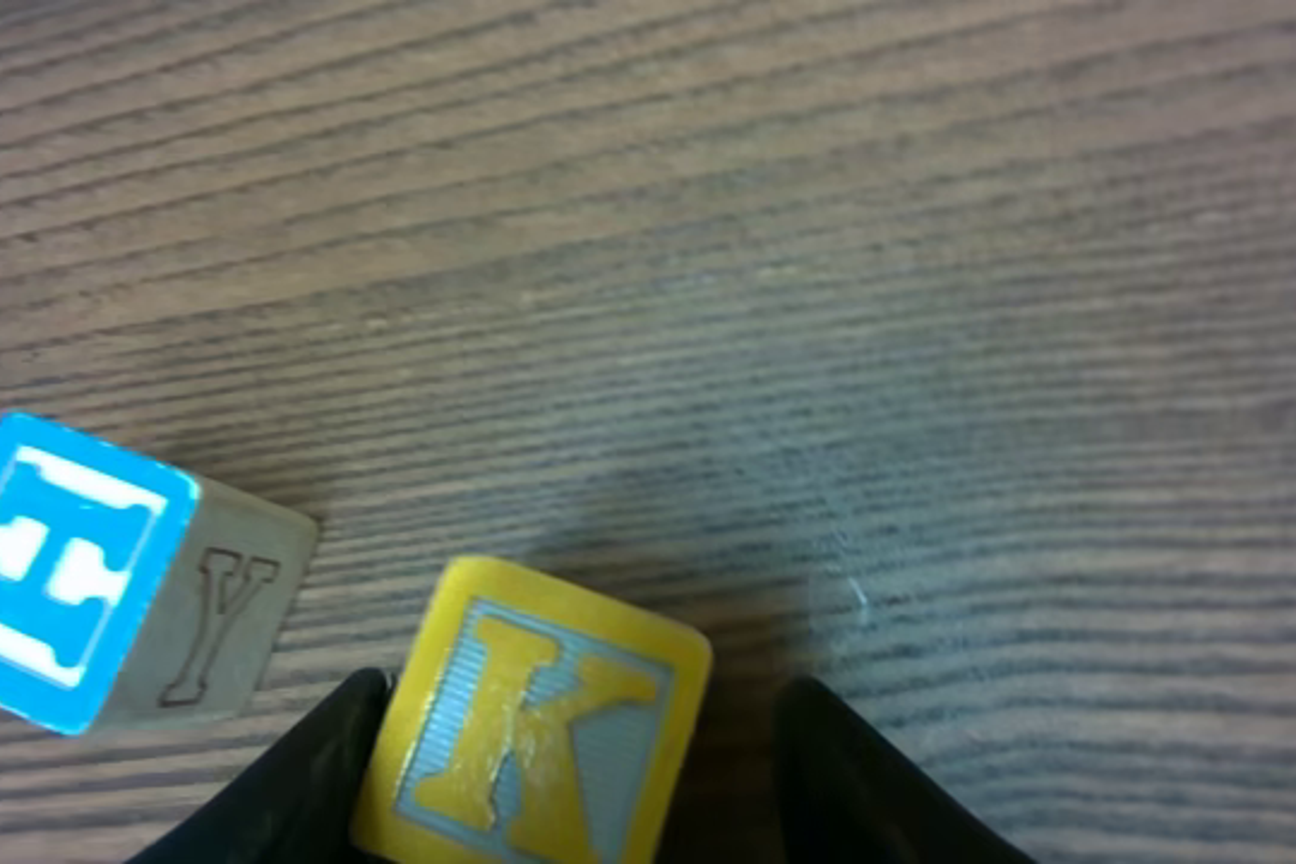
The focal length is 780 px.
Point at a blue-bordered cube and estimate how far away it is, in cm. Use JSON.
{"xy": [92, 603], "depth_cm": 8.6}
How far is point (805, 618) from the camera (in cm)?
10.6
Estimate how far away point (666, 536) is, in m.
0.112
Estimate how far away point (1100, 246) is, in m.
0.116
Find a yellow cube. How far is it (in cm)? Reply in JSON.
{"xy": [538, 721], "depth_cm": 7.3}
